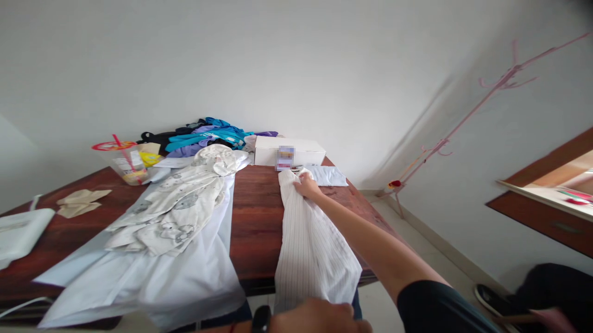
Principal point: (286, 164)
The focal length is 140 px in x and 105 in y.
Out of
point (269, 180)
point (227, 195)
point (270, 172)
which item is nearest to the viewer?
point (227, 195)

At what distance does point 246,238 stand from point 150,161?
574 mm

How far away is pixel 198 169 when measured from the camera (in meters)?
0.541

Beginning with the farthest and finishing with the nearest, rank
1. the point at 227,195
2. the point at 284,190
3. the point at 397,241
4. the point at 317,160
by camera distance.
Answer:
the point at 317,160, the point at 284,190, the point at 227,195, the point at 397,241

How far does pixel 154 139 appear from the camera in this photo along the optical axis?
702 millimetres

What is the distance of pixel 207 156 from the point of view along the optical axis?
0.625 m

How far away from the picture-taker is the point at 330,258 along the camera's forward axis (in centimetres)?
32.2

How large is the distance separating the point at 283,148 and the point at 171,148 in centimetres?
52.3

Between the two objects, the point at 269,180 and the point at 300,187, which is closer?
the point at 300,187

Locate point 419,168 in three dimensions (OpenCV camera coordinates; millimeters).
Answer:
(1103, 40, 1191)

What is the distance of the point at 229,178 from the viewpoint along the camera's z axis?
53.9 centimetres

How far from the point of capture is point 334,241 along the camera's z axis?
36.3cm

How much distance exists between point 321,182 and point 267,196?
242mm

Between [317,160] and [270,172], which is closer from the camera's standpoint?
[270,172]

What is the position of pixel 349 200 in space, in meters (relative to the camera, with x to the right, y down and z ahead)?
(0.234, 0.179, 0.536)

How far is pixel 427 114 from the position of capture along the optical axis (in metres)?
1.107

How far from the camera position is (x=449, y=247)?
118.4cm

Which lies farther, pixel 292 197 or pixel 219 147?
pixel 219 147

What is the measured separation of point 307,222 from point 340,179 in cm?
31.3

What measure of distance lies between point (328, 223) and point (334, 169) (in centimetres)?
34.0

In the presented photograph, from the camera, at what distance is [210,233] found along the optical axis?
0.340m

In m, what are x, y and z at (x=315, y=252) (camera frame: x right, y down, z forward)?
(0.064, 0.265, 0.325)

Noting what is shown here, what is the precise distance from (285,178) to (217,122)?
0.725m
